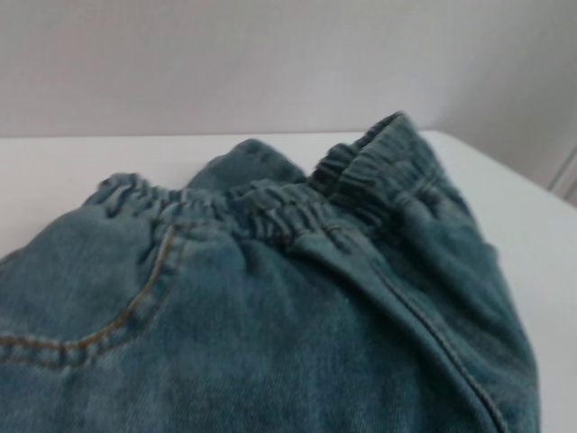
Say how far the surface at (352, 63) is from the surface at (358, 14). (Unit: inches)

1.8 inches

Say how far the surface at (169, 76) is from the surface at (458, 13). (Unit: inches)

13.6 inches

Say how far the surface at (513, 173) is from the surface at (142, 135). (Unit: inches)

16.9 inches

Would the surface at (142, 135) be more than 33 inches from the camera in this shot?

no

Between the surface at (169, 76) and the surface at (352, 63), which is nearer the lens?

the surface at (169, 76)

Of the surface at (458, 13) and the surface at (358, 14), is the latter farther from the camera?

no

Looking at this photo, what's the depth of the surface at (513, 173) (inches)?

24.6 inches

Camera-to-surface at (133, 38) range (inches)?

13.6 inches

